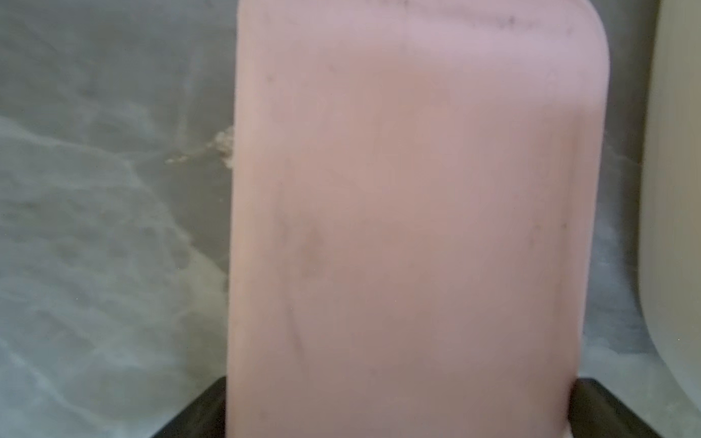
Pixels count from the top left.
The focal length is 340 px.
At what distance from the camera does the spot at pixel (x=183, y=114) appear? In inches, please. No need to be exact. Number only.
4
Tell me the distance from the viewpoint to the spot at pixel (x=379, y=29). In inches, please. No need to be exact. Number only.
3
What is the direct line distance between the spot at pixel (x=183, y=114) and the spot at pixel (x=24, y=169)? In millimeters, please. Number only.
39
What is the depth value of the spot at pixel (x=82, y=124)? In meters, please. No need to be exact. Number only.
0.10
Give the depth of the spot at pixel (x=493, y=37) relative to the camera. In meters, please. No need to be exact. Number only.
0.07
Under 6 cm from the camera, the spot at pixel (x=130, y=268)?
No.
